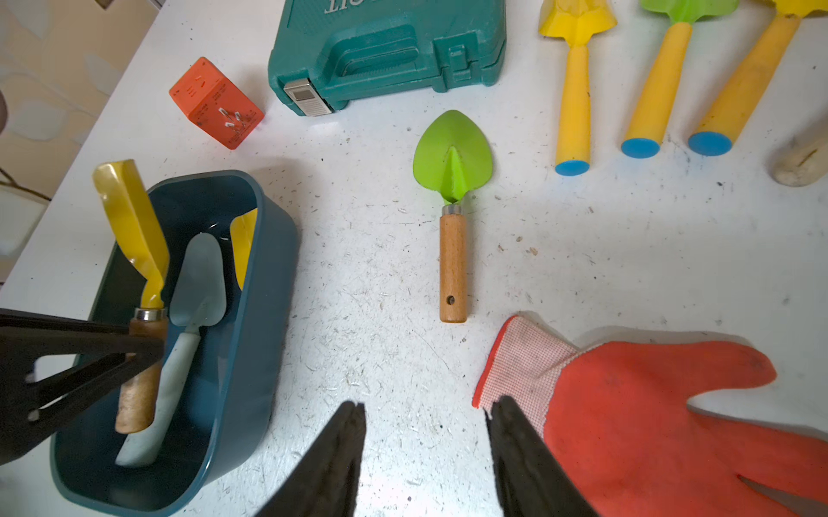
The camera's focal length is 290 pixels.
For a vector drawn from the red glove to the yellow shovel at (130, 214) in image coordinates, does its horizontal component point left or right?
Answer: left
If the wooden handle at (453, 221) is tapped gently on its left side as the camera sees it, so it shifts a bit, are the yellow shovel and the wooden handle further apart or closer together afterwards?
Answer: further apart
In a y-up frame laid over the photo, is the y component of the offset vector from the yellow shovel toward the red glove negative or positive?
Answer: negative
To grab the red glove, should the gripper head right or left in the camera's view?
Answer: right
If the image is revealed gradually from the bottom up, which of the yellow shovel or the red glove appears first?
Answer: the red glove
